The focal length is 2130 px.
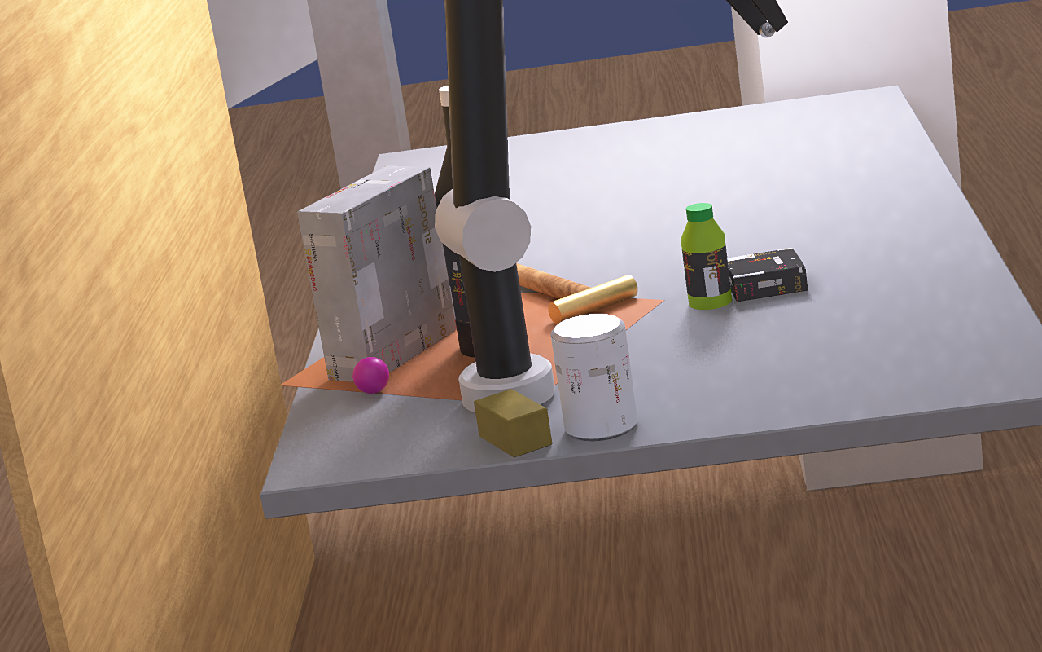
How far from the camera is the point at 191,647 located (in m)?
2.667

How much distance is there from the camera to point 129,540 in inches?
96.21

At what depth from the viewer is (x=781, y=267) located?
2438 mm

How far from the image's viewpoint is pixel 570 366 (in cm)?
209.0

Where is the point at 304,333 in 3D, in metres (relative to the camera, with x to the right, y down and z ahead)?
(-0.474, 0.017, 4.681)

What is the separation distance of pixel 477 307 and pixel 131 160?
679 mm

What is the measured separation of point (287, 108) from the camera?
22.347 feet

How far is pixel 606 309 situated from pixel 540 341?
110 millimetres

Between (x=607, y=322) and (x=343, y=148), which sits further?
(x=343, y=148)

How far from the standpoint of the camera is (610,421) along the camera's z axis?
2103 millimetres

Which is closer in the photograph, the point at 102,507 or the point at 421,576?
the point at 102,507

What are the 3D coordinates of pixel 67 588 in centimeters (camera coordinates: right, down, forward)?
(-46.5, 26.8, 218.4)

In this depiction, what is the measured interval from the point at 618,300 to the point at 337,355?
0.344m

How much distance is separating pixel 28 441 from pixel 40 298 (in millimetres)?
173

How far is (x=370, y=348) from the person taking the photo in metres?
2.349

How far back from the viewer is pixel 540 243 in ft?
9.061

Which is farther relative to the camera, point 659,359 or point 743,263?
point 743,263
